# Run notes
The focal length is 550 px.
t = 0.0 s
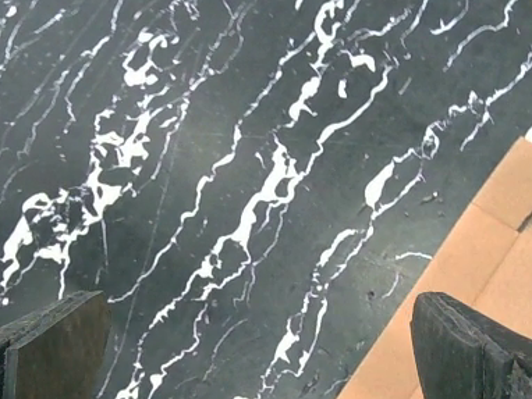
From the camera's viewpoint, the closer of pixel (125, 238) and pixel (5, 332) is pixel (5, 332).
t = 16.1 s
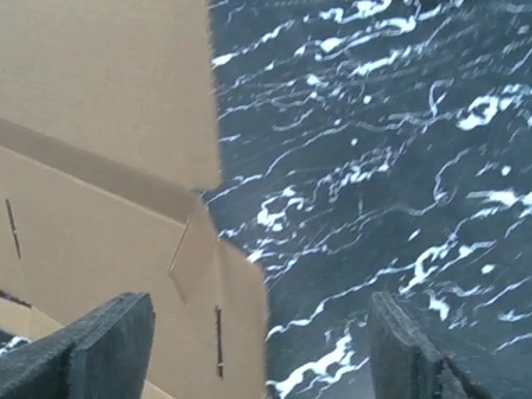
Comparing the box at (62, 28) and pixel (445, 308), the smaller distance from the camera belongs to the box at (62, 28).
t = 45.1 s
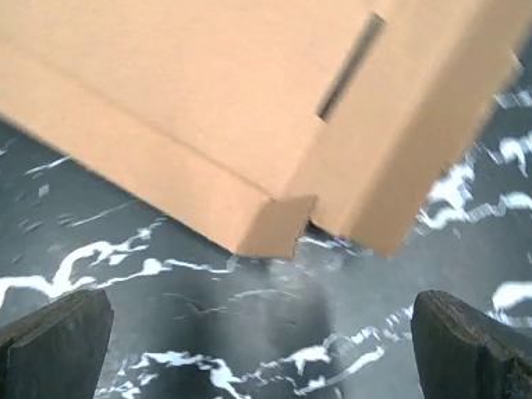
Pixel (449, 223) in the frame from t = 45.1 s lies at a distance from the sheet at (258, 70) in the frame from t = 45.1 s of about 11.2 centimetres.
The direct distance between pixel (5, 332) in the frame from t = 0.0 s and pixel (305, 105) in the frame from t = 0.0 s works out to 24.9 centimetres.
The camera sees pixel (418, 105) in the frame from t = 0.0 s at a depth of 30.9 centimetres.
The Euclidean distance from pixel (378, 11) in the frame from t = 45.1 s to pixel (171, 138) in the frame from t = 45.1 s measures 10.4 centimetres.
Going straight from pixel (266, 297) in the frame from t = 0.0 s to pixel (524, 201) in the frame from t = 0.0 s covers 14.3 centimetres.
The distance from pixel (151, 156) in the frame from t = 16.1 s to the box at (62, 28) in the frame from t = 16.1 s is 6.8 centimetres.
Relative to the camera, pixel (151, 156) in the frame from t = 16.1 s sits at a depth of 24.0 centimetres.
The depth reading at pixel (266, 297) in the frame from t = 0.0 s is 30.3 centimetres.
